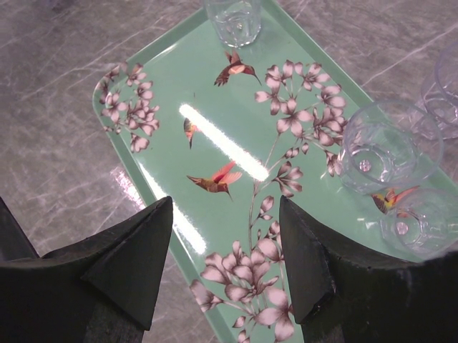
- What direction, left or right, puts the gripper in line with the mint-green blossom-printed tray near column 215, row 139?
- left
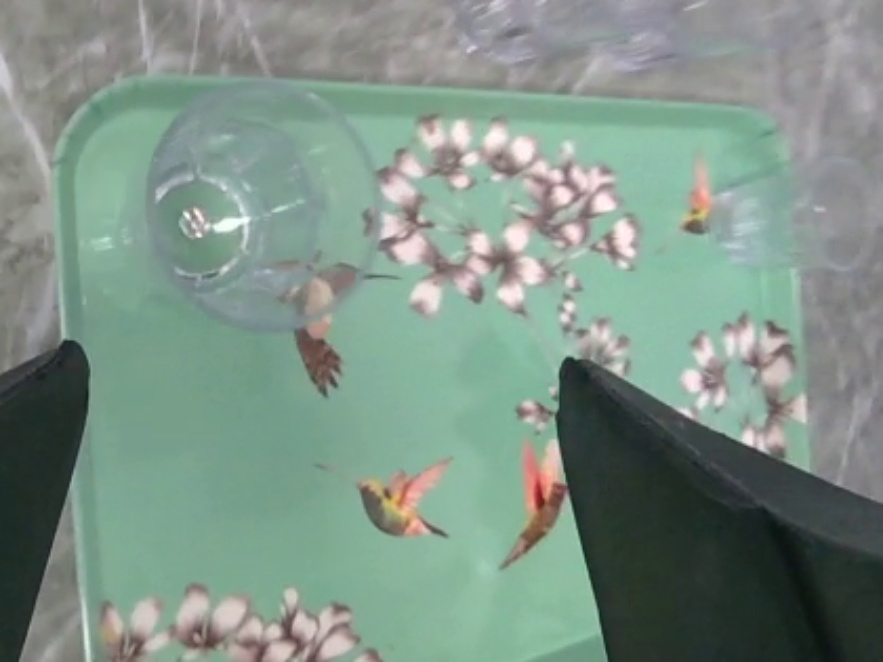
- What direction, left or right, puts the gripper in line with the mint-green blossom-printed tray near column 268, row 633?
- left
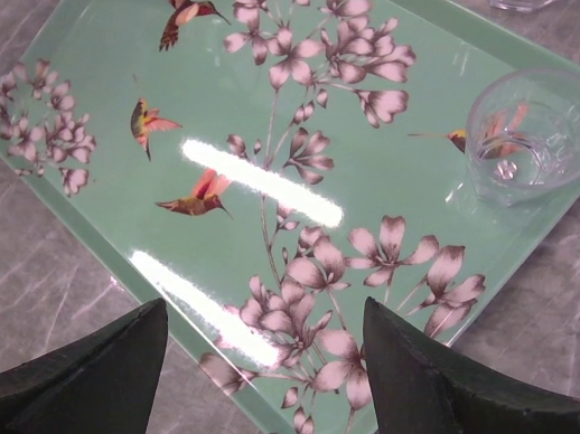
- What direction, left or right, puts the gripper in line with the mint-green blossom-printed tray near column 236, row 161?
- left
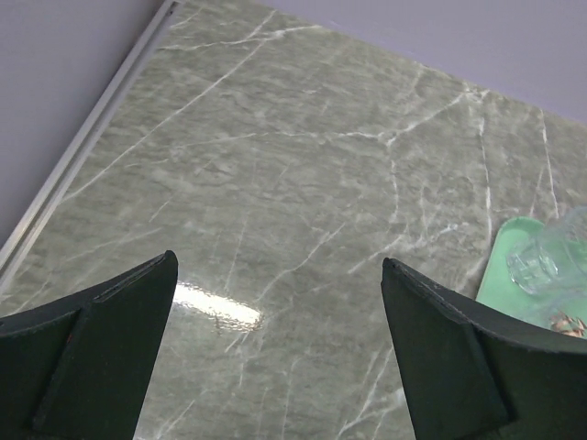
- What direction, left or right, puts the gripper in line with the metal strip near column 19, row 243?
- left
